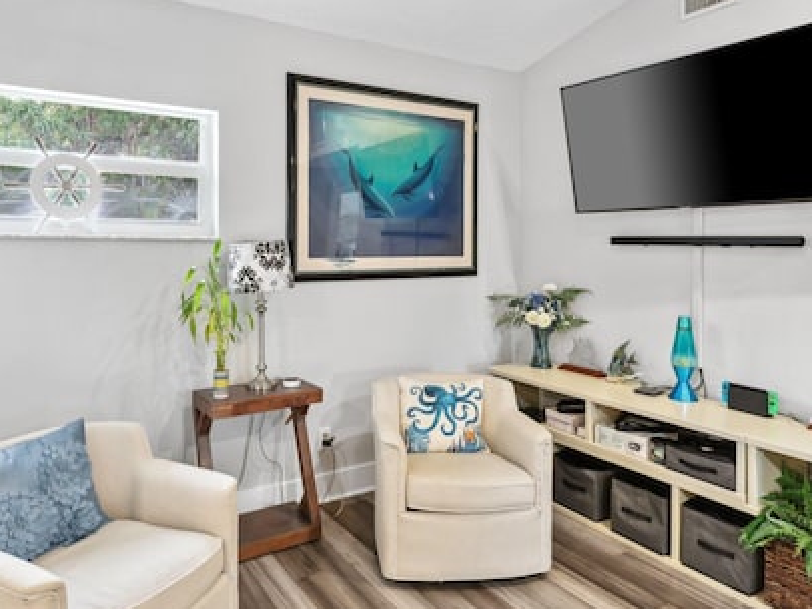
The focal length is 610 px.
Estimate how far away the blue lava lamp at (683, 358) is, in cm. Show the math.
Edges: (683, 314), (683, 403)
Real span ≈ 40.2 cm
Apparent span = 403 − 314 = 89 px
Depth = focal length × real span / apparent span = 610 × 40.2 / 89 = 275.5 cm
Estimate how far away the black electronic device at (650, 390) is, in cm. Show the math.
Edges: (633, 389), (669, 391)
Real span ≈ 17.3 cm
Apparent span = √((669 − 633)² + (391 − 389)²) = 36 px
Depth = focal length × real span / apparent span = 610 × 17.3 / 36 = 293.1 cm
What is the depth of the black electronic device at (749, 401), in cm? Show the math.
Edges: (721, 393), (778, 406)
Real span ≈ 24.8 cm
Apparent span = √((778 − 721)² + (406 − 393)²) = 58 px
Depth = focal length × real span / apparent span = 610 × 24.8 / 58 = 260.8 cm
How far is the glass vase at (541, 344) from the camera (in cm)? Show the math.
Edges: (542, 327), (541, 368)
Real span ≈ 22.7 cm
Apparent span = √((542 − 541)² + (368 − 327)²) = 41 px
Depth = focal length × real span / apparent span = 610 × 22.7 / 41 = 337.7 cm
